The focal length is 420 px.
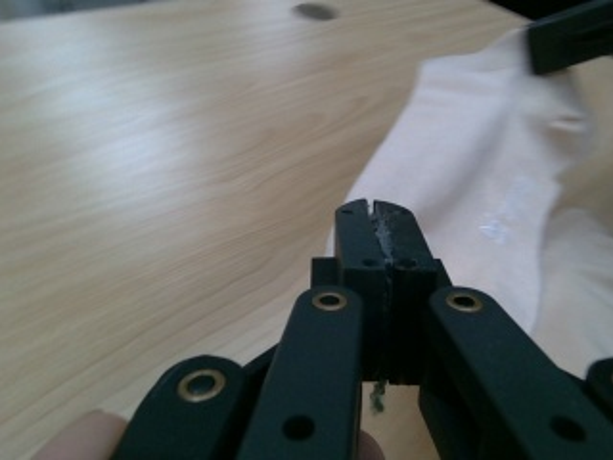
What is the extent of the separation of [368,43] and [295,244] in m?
0.28

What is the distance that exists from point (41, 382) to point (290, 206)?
0.464 ft

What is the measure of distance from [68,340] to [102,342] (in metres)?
0.01

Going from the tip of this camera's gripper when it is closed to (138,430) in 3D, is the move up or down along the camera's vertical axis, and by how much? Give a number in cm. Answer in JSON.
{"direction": "down", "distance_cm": 1.8}

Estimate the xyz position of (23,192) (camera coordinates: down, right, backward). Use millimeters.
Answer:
(-20, -151, -230)

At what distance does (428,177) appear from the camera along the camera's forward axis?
15.8 centimetres

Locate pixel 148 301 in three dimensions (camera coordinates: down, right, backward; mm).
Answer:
(33, -71, -192)

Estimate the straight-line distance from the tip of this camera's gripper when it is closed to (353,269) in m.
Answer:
0.03

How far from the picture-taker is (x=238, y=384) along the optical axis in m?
0.06

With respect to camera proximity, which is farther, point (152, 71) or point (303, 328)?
point (152, 71)

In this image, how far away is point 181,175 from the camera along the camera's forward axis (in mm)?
251

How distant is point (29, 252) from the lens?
20.5 centimetres

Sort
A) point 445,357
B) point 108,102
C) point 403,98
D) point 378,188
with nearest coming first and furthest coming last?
1. point 445,357
2. point 378,188
3. point 108,102
4. point 403,98

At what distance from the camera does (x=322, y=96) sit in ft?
1.08

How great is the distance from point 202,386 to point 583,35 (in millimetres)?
214

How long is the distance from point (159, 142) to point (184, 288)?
0.379 feet

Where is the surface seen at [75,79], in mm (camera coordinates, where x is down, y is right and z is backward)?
(-109, -167, -310)

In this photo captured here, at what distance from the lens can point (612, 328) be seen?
0.20 m

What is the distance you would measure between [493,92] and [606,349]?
137mm

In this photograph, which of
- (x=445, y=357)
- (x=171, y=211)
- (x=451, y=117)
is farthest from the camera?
(x=171, y=211)

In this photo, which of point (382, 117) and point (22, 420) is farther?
point (382, 117)

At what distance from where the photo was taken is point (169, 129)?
281 millimetres

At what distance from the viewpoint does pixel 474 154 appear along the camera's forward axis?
16.8 cm

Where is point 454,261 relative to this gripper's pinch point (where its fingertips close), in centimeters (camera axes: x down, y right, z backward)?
(0.4, 4.0, -4.1)

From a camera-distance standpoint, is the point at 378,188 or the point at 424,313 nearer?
the point at 424,313

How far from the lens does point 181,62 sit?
13.52 inches

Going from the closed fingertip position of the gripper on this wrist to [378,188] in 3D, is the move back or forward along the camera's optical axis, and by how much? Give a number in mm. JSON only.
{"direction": "forward", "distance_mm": 41}
